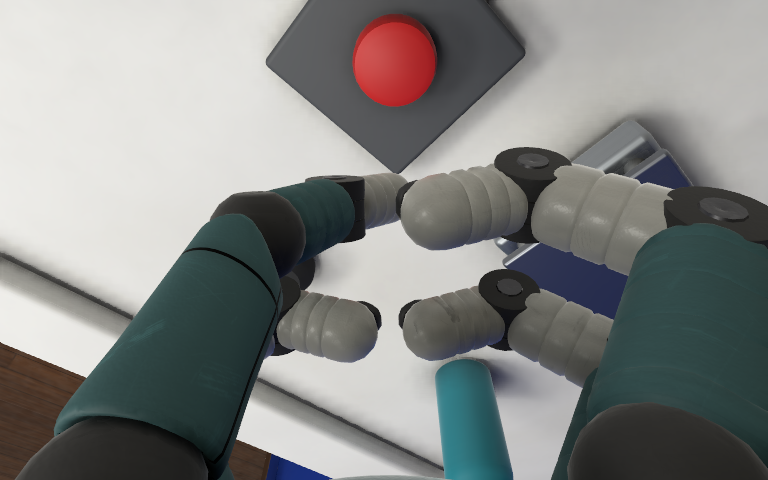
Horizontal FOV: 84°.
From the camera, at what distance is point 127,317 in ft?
1.440

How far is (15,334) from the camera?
0.411 m

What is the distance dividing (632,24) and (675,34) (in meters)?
0.030

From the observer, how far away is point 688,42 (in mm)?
278

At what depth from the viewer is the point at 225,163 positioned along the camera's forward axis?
0.333 m

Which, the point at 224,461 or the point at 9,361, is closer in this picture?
the point at 224,461

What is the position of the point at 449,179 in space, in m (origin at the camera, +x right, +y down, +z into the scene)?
(0.013, -0.012, 0.087)

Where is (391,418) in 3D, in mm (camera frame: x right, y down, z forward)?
(10, 232, 550)

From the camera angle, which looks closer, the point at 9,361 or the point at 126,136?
the point at 126,136

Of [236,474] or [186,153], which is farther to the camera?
[236,474]

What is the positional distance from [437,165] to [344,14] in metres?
0.128

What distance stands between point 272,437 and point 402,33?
481 millimetres

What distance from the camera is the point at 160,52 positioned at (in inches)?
11.17

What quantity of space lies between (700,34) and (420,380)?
0.408 metres

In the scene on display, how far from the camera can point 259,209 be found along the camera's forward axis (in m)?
0.079

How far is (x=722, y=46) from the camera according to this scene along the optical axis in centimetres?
27.9

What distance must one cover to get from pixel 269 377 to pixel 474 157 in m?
0.350

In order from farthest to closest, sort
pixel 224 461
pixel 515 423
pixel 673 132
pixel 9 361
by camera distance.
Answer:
pixel 9 361 > pixel 515 423 > pixel 673 132 > pixel 224 461

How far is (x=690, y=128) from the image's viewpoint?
31.3cm

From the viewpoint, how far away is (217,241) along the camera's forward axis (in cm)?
6.9

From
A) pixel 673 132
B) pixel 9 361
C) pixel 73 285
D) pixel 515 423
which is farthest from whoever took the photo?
pixel 9 361

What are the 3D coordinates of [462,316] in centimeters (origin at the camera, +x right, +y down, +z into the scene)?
(2.0, 1.9, 10.7)

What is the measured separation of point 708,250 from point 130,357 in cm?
8.0
